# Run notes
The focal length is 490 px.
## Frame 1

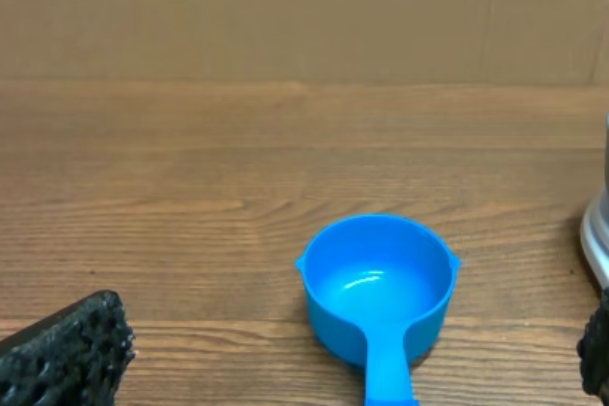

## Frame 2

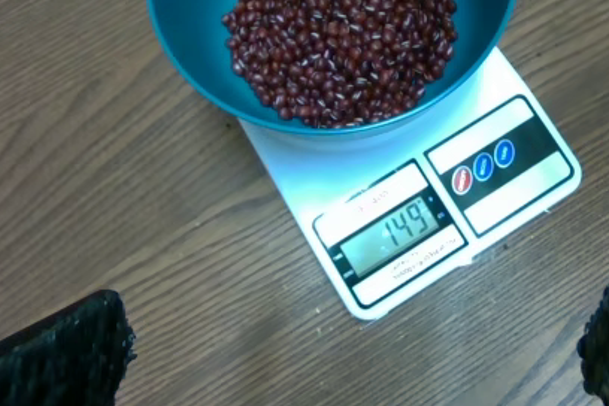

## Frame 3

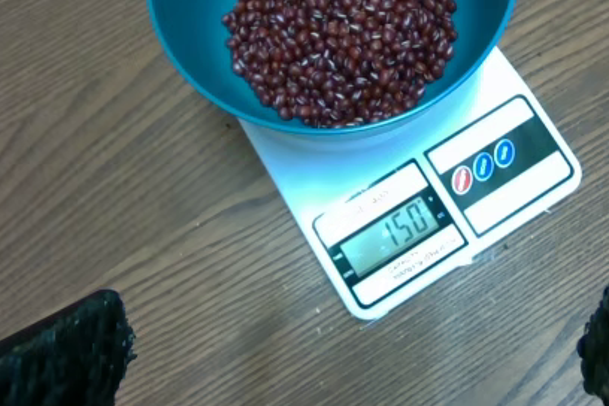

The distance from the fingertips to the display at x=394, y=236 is 6.7 inches.
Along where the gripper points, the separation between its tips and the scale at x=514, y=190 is 6.3 inches.
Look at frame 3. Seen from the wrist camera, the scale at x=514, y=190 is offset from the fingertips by 3.3 inches right.
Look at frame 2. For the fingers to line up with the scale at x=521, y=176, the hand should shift 3.4 inches right.
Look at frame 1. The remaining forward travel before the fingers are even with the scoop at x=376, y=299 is 6.4 inches.
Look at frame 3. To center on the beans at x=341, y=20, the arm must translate left.
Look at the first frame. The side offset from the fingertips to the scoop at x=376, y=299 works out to 0.3 inches right.
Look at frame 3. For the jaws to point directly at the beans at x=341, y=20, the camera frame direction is up.
